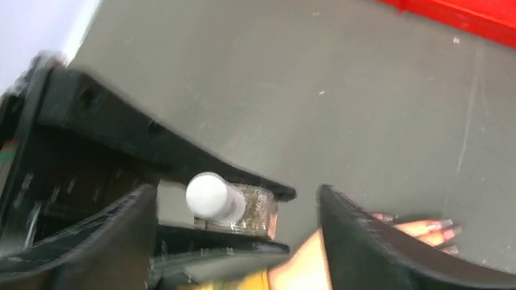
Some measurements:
how wide the white cylindrical cap located at (212,199) is in inches?
It's about 0.6in across.
Let me know the depth of the white cylindrical cap located at (212,199). In inches, please.
The camera is 5.2in from the white cylindrical cap located at (212,199).
